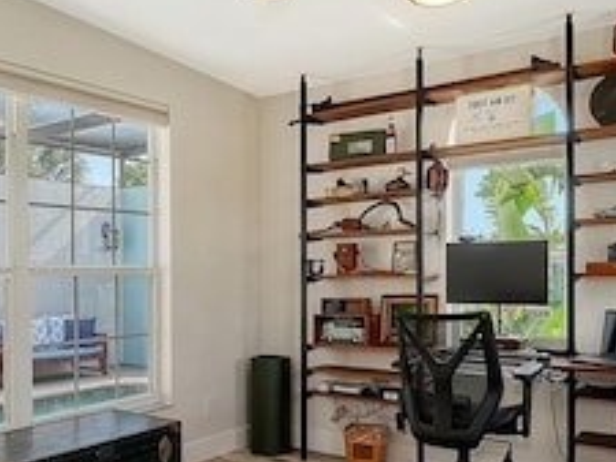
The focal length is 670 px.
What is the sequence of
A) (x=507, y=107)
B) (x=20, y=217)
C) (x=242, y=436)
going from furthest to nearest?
(x=242, y=436) → (x=507, y=107) → (x=20, y=217)

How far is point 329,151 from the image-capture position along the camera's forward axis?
14.7 ft

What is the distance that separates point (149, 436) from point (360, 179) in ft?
7.26

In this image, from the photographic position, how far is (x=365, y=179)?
14.6ft

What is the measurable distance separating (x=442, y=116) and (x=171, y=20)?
171 centimetres

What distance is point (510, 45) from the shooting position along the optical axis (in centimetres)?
398

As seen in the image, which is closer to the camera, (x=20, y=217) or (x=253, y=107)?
(x=20, y=217)

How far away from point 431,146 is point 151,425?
7.51 feet

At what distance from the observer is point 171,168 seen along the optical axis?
4.10 meters

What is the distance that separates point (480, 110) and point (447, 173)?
43 centimetres

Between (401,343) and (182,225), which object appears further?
(182,225)

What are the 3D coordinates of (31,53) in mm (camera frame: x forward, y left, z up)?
(3225, 1361, 857)

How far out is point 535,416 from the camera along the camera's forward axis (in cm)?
375

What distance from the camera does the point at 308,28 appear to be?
147 inches

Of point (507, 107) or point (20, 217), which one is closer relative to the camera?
point (20, 217)

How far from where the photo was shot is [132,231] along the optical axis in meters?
4.00

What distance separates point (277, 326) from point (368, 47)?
1958 mm

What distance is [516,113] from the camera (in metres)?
3.77

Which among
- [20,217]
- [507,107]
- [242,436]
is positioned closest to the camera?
[20,217]

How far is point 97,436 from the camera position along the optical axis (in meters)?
2.94

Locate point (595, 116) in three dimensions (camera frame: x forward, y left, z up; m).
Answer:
(3.62, -1.45, 0.57)

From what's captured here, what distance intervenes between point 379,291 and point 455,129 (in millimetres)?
1115

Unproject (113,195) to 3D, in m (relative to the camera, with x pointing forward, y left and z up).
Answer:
(3.88, 1.16, 0.20)
